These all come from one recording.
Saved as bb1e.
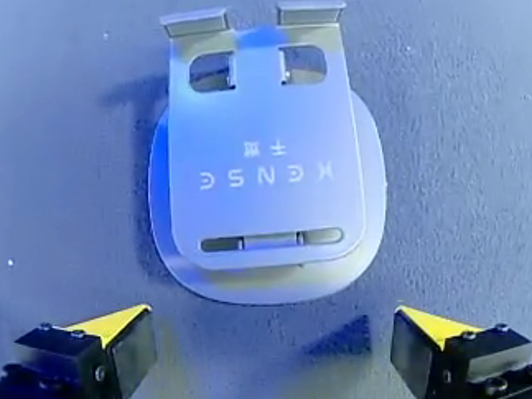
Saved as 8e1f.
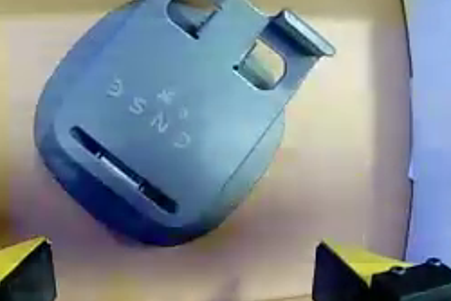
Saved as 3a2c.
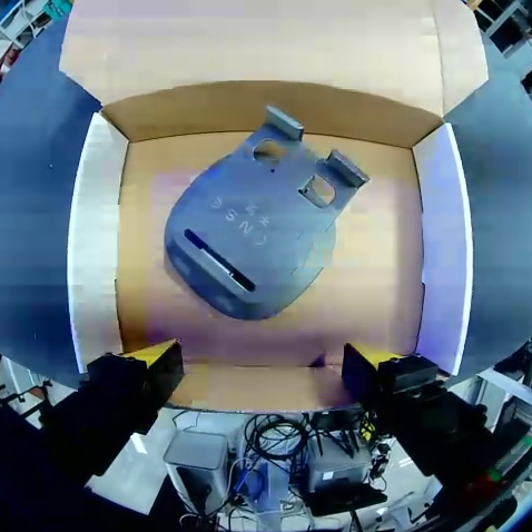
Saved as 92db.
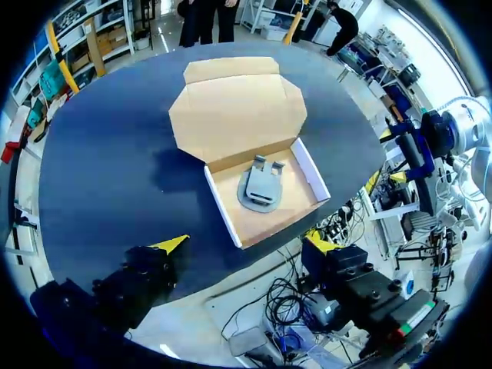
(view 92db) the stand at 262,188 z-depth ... 28 centimeters
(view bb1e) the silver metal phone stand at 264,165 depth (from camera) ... 10 centimeters
